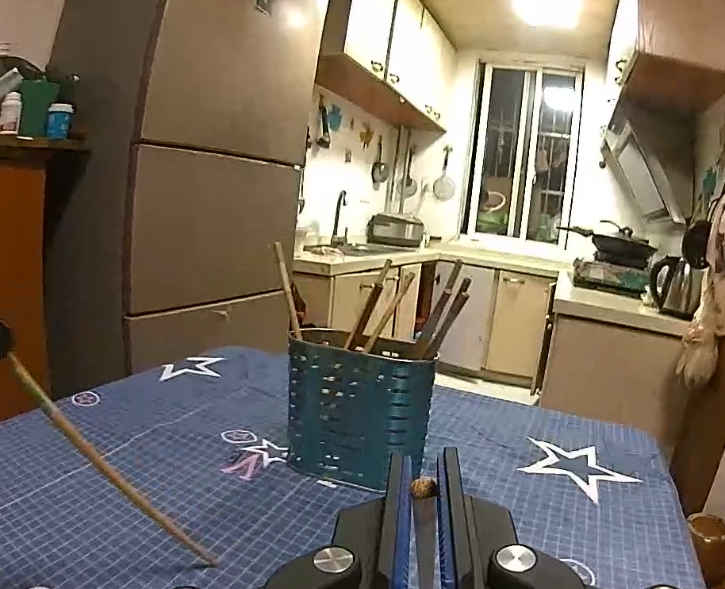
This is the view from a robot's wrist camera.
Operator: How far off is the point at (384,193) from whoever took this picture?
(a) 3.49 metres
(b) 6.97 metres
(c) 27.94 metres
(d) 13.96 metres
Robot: (a) 3.49 metres
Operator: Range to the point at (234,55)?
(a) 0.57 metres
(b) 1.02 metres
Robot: (b) 1.02 metres
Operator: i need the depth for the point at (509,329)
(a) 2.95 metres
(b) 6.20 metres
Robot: (a) 2.95 metres
